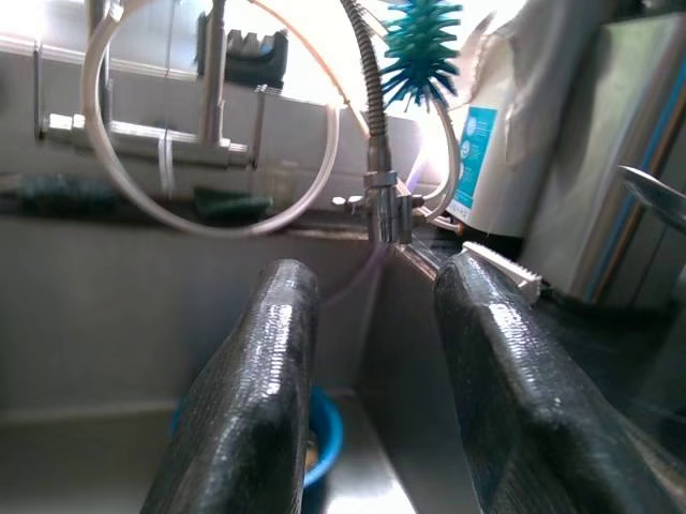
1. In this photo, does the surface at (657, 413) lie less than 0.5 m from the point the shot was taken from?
Yes
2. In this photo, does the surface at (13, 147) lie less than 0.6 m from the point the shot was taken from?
Yes
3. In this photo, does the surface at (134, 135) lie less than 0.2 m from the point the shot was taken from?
No
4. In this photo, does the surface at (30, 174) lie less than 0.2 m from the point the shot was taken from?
No
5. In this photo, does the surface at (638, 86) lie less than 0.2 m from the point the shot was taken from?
No
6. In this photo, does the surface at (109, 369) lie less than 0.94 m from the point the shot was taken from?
Yes
